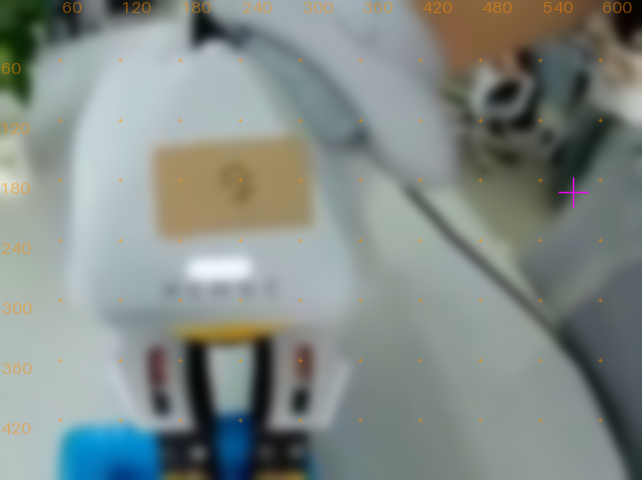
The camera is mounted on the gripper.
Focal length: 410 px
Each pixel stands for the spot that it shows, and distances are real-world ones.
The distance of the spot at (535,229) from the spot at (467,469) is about 1827 millimetres.
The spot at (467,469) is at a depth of 216 millimetres.
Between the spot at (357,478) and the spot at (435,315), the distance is 146 millimetres.
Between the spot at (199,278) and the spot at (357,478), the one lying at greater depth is the spot at (357,478).
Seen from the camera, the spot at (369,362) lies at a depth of 271 millimetres.
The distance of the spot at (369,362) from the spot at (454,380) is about 64 millimetres.
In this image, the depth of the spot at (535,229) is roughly 1771 millimetres.
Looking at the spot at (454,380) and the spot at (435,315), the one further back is the spot at (435,315).
